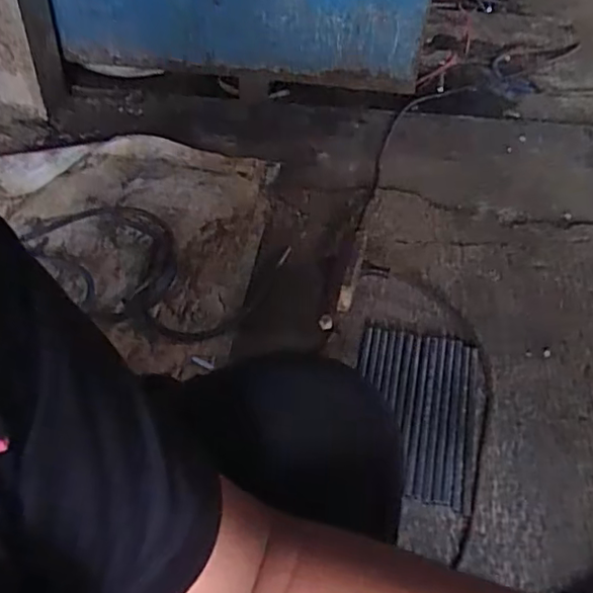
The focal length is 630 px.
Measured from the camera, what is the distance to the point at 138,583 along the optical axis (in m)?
0.258

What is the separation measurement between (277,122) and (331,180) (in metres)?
0.183

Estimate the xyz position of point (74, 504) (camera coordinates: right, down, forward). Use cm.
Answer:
(-8.2, 7.6, 22.6)

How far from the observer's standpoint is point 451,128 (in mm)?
1480

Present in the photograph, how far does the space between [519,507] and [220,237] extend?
2.271 feet

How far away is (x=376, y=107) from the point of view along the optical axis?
1558 millimetres

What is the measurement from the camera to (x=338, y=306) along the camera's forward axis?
3.448 feet

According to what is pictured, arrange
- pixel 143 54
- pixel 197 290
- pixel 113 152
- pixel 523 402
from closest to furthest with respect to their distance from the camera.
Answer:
pixel 523 402, pixel 197 290, pixel 113 152, pixel 143 54

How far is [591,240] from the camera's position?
1.207 metres

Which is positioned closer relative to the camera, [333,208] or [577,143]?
[333,208]

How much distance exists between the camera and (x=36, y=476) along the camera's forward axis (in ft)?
0.681

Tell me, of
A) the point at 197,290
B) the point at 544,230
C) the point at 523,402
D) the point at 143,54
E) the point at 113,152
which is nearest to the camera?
the point at 523,402

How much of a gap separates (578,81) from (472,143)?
0.548m

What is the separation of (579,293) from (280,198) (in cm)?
56.8

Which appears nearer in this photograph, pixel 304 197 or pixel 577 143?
pixel 304 197

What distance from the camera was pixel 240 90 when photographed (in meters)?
1.597

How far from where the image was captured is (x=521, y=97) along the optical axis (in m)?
1.628

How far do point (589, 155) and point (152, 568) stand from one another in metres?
1.471

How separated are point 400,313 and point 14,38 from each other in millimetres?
1082

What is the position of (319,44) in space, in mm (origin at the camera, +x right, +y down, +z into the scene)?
(51, -581, 1449)

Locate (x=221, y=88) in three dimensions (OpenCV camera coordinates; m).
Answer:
(-0.194, -0.534, 1.598)

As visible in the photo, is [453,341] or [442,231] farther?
[442,231]

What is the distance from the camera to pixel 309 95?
162.8 cm
